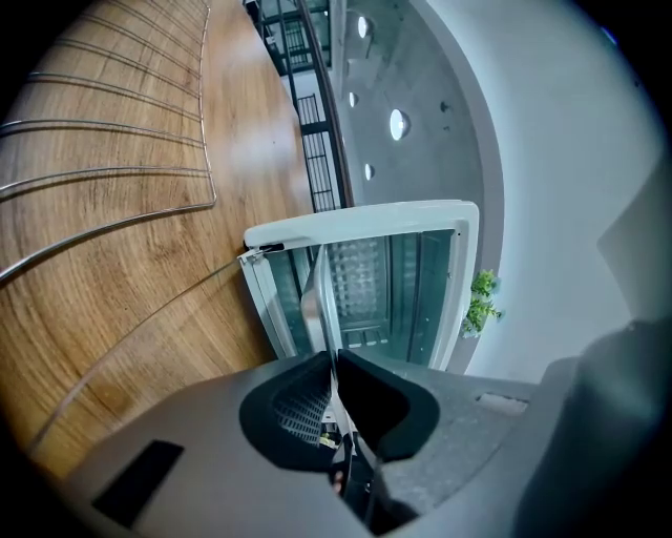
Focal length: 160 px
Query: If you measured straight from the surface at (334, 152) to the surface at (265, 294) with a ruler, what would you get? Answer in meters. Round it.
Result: 0.99 m.
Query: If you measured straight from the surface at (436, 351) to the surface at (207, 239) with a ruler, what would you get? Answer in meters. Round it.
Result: 0.33 m.
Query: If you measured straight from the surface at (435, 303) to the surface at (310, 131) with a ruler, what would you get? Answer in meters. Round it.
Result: 1.08 m.
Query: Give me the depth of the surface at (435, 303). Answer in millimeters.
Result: 204 mm.
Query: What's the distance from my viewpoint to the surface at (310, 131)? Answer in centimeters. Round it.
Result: 76 cm.
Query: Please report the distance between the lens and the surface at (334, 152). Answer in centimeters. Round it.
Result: 82 cm.
